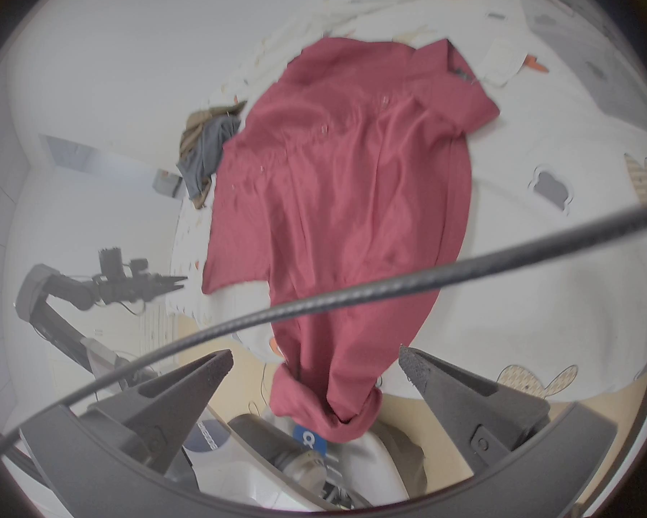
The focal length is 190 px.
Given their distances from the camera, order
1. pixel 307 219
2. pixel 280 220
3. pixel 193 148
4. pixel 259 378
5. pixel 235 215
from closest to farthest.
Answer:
pixel 307 219
pixel 280 220
pixel 235 215
pixel 193 148
pixel 259 378

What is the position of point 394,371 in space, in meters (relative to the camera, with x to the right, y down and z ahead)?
(0.068, 0.106, 0.155)

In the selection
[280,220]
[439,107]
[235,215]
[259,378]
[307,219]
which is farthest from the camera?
[259,378]

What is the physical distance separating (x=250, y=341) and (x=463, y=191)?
0.35 m

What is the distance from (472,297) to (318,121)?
0.984 ft

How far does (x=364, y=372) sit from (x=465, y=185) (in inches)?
6.90

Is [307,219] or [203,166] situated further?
[203,166]

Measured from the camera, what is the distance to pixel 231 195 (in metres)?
0.41

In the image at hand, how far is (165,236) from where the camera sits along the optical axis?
8.538 feet

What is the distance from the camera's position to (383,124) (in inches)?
7.18

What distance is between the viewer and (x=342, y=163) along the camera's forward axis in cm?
21.4

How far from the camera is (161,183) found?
308.6cm

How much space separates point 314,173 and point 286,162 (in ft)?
0.30

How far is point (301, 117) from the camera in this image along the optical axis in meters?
0.27

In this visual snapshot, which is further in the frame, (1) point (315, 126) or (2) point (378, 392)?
(1) point (315, 126)

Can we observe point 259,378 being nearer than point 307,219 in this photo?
No

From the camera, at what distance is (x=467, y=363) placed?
0.12 meters

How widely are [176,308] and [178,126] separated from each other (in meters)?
1.53

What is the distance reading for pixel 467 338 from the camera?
0.12m

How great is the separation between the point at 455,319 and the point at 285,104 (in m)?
0.38

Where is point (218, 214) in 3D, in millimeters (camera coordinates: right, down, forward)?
(-291, -126, 469)

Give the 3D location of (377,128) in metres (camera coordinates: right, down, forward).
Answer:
(0.064, -0.150, 0.186)

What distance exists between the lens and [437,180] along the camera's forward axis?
0.450 feet
